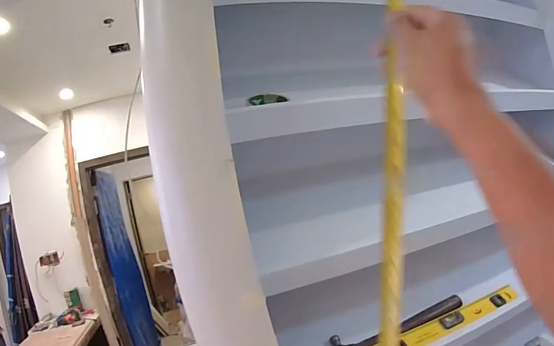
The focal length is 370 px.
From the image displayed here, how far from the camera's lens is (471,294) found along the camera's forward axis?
2.564 feet

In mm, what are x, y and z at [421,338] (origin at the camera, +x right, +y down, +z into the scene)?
(299, 357, 699)

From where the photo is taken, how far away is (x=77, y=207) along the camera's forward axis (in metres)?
3.063

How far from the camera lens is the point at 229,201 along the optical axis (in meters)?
0.507

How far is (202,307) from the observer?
0.527 meters

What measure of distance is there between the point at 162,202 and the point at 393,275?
14.81 inches

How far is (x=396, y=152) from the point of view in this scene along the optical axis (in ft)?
0.981

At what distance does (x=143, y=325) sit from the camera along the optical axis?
3.535m

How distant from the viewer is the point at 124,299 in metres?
3.283

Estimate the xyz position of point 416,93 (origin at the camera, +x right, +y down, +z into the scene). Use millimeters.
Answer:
(111, -66, 284)

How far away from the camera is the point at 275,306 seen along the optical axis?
31.51 inches

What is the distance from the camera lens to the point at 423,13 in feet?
0.937

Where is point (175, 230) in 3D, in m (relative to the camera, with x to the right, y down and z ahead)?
(-0.152, 0.081, 0.533)
